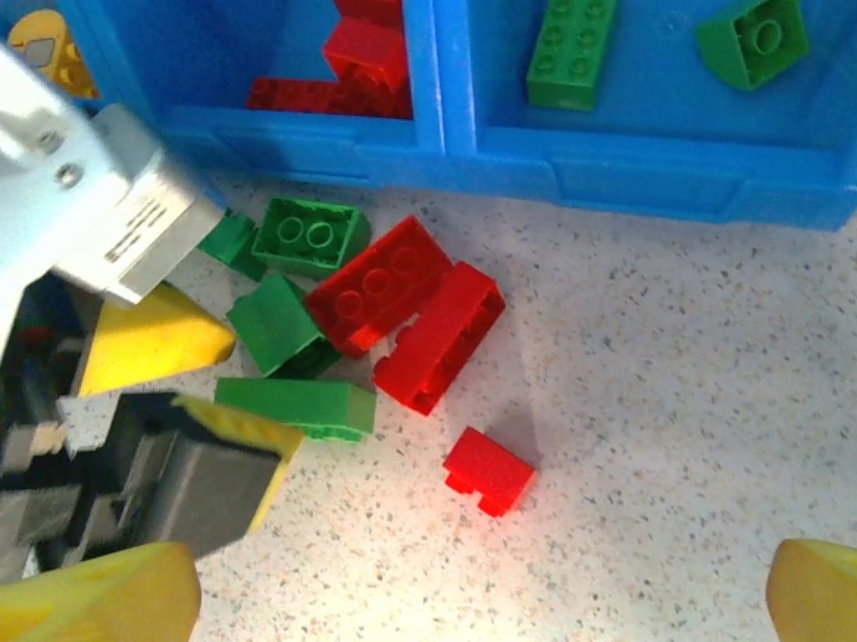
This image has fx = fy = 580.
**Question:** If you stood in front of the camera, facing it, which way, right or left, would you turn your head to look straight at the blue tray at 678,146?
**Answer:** left

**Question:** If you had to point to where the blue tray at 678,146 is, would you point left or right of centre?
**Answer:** right

